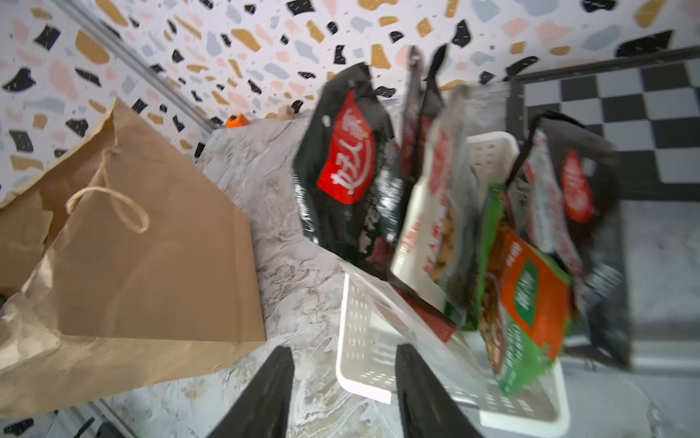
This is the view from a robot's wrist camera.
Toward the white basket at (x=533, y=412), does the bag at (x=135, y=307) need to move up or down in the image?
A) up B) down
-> B)
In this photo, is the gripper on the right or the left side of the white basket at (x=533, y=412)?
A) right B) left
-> B)
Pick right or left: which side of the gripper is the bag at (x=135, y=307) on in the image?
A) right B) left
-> B)
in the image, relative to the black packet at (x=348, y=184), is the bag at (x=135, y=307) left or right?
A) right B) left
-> B)
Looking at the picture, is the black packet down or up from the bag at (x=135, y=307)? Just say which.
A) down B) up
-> B)
